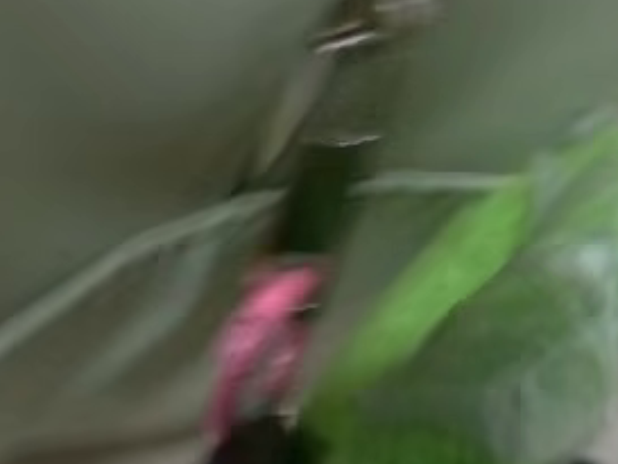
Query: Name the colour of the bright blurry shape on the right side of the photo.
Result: It is green.
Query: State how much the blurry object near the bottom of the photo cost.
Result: I can't tell its price from the photo.
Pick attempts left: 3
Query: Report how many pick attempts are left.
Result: 3 pick attempts
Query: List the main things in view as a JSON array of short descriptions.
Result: ["blurry pink object", "bright green blurry shape", "dark upright strip", "pale curved line", "grey-green background"]
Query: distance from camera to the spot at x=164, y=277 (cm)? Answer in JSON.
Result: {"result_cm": 9.9}
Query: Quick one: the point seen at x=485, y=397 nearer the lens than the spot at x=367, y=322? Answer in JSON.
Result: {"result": true}
